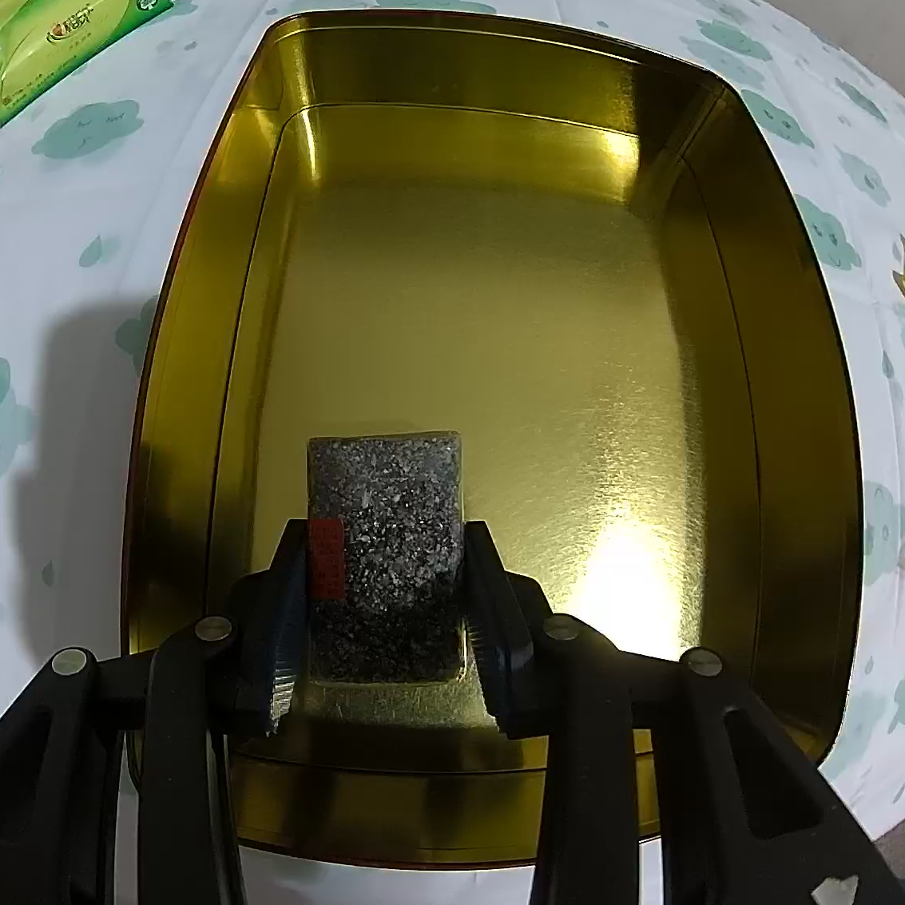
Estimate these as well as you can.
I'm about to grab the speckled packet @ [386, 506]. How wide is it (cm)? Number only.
3.3
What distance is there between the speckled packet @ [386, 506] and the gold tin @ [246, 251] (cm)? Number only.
9.2
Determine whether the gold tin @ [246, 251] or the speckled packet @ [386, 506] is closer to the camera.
speckled packet
